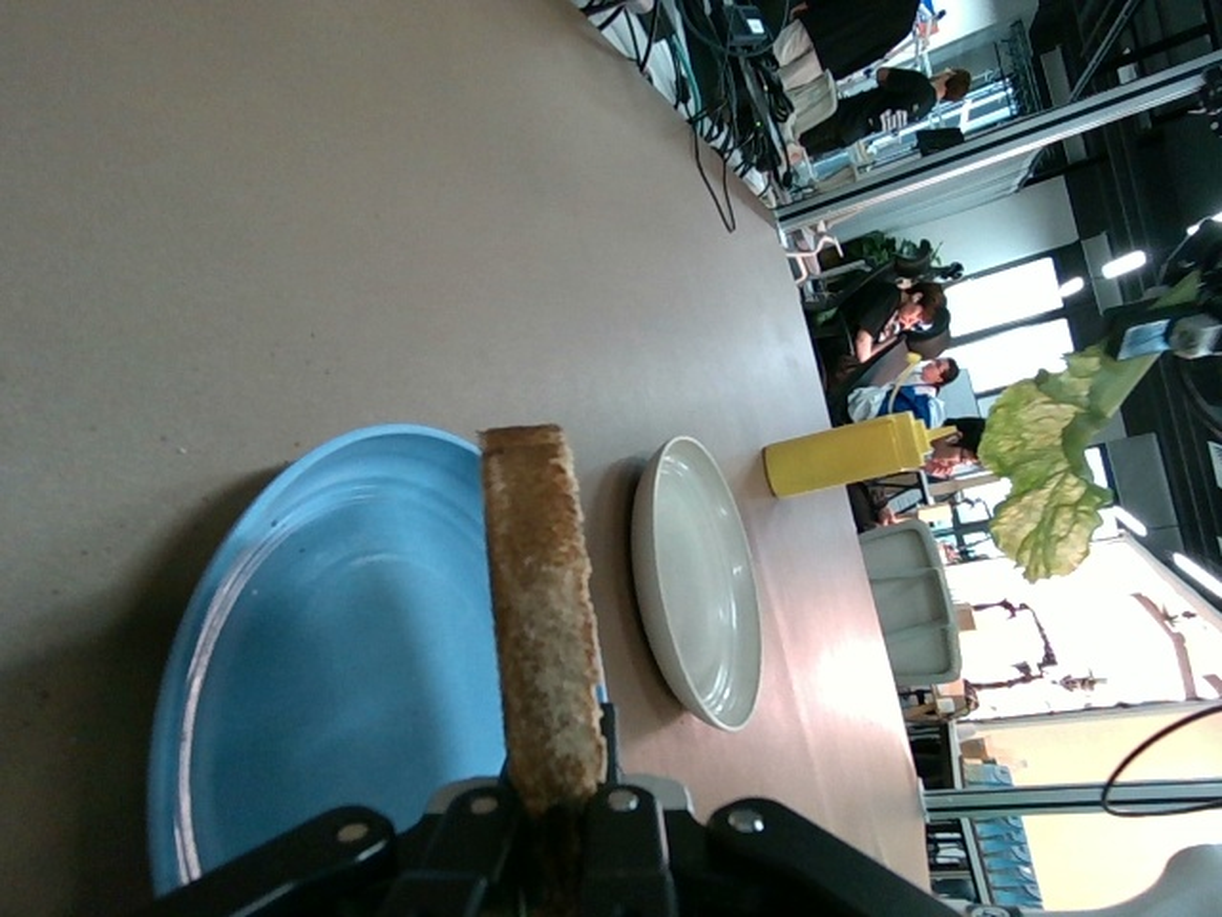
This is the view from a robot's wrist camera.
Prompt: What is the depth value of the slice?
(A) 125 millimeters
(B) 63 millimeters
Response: (A) 125 millimeters

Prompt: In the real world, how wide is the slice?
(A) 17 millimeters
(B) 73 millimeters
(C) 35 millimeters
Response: (A) 17 millimeters

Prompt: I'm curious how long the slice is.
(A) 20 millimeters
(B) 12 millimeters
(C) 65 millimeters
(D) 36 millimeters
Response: (C) 65 millimeters

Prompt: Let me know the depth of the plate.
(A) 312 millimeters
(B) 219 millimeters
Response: (B) 219 millimeters

